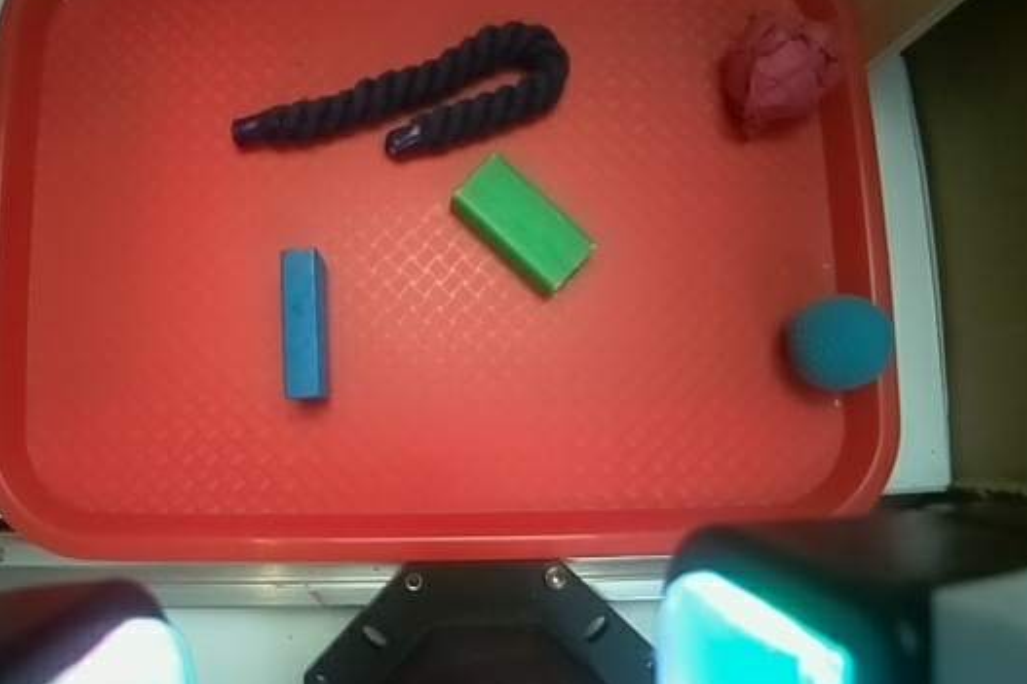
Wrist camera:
From the red tray seen at (427, 503) to the red paper seen at (780, 75) it is 242 millimeters.
The object referred to as the green block seen at (523, 221) is roughly 61 millimeters long.
The real-world width of the green block seen at (523, 221) is close to 32 millimeters.
Measured in 3D, the distance from the green block seen at (523, 221) to the teal ball seen at (838, 343) is 143 millimeters.
A grasp on the red paper requires a jaw opening of about 49 millimeters.
